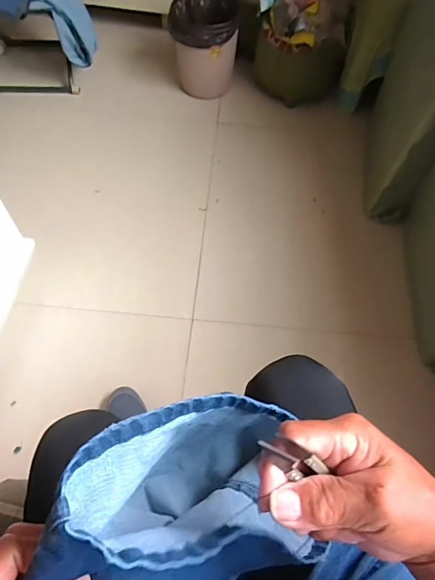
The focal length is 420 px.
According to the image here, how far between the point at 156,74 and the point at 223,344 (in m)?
1.25

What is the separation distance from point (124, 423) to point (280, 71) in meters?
1.59

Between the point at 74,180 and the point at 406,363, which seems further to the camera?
the point at 74,180

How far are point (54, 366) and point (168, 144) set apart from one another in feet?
2.93

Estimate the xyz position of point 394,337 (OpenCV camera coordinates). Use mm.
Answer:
(474, 127, 1100)

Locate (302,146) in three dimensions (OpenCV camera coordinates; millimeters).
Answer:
(313, -527, 1526)

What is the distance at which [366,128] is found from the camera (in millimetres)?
1525

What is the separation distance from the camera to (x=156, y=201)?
1.34 m

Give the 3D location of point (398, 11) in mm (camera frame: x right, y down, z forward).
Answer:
(577, -887, 1329)

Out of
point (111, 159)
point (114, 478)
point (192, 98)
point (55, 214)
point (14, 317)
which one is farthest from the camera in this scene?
point (192, 98)

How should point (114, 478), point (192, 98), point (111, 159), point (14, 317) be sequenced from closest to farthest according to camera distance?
1. point (114, 478)
2. point (14, 317)
3. point (111, 159)
4. point (192, 98)

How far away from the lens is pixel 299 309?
1.14m

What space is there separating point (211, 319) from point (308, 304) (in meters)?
0.27

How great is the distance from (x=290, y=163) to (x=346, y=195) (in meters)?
0.25

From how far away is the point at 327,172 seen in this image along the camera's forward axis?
143.9cm

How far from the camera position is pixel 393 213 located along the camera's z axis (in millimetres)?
1326

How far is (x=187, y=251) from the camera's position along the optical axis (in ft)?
4.03

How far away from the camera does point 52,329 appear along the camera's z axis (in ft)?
3.50

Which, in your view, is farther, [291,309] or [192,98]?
[192,98]

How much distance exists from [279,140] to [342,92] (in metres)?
0.33

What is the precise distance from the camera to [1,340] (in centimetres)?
101.9

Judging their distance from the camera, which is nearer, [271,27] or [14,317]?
[14,317]

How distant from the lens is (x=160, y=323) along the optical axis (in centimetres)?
110.2
